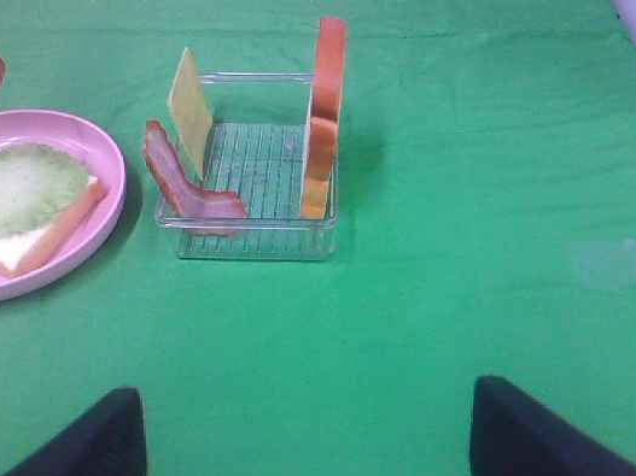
Test item: indicate whether the brown crust near (x=39, y=253) is located left or right of the gripper. Left
So is the bacon near (x=188, y=199) left of the fingers, or right of them? Left
Quick check: fingertips to the bacon near (x=188, y=199), along the approach axis, how far in cm? 37.8 cm
how far in front of the tool tip is the brown crust near (x=39, y=253), along the approach
(in cm) 33.3 cm
